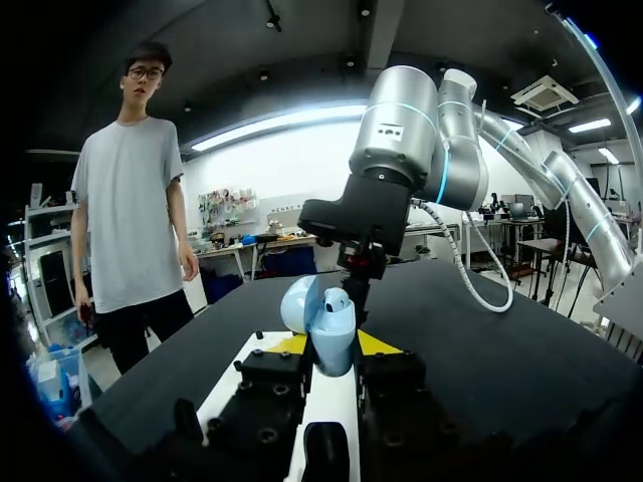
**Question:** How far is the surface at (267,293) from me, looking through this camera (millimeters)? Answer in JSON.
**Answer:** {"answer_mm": 541}

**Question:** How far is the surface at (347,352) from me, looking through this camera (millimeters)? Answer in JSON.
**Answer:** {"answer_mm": 118}

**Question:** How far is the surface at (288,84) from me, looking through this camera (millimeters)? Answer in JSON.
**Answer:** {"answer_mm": 2340}

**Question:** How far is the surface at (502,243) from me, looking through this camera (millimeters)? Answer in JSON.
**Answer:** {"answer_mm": 2740}

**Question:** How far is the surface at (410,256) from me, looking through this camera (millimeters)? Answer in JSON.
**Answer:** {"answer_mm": 2987}

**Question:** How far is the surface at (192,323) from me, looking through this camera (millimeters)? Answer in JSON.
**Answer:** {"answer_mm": 367}

